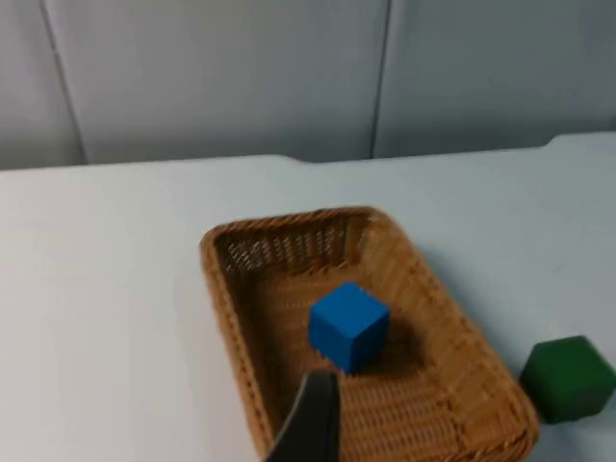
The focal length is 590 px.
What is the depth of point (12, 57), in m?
0.708
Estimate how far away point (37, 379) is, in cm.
50.5
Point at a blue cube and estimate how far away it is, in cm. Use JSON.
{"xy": [348, 324], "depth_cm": 48.5}
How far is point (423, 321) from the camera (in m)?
0.534
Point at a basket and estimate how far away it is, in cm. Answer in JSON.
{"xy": [290, 219], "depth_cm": 59.1}
